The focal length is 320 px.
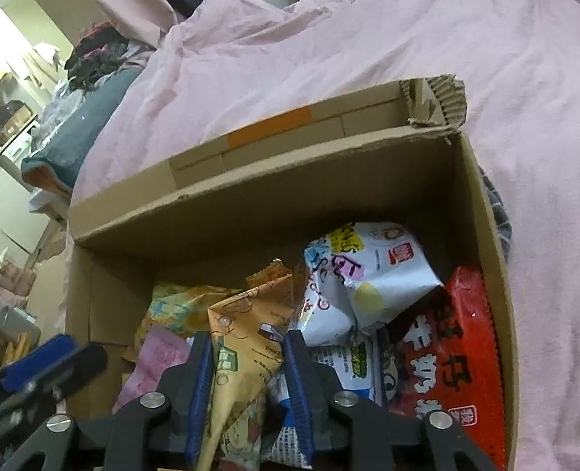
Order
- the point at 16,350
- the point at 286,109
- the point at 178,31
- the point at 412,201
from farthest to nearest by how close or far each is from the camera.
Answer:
1. the point at 16,350
2. the point at 178,31
3. the point at 286,109
4. the point at 412,201

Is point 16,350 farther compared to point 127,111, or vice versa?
point 16,350

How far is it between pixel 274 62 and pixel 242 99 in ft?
0.637

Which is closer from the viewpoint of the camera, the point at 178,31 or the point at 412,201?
the point at 412,201

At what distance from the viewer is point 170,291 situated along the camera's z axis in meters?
0.234

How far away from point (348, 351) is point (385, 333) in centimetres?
2.5

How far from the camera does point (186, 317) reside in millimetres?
213

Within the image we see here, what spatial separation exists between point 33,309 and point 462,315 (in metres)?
2.205

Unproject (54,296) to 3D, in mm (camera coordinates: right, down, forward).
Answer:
(-1361, 336, 1442)

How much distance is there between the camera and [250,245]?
0.254 metres

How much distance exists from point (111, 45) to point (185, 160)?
2.384ft

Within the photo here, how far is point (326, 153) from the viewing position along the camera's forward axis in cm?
15.1

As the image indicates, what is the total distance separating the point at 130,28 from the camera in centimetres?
70.8

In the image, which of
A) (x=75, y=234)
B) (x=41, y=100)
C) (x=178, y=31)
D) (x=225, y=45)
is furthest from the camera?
(x=41, y=100)

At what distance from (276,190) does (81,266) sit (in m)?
0.172

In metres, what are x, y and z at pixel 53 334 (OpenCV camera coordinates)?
(-1.199, 0.493, 1.225)

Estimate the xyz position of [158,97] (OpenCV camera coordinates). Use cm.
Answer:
(-25.4, -28.5, 55.3)

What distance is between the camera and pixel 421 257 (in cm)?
15.4

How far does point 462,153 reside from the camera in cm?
13.0

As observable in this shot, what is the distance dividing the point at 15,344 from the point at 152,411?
1638 mm

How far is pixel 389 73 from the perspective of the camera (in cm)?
44.8

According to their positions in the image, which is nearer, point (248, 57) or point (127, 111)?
point (127, 111)

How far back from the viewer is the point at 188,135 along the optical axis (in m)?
0.518
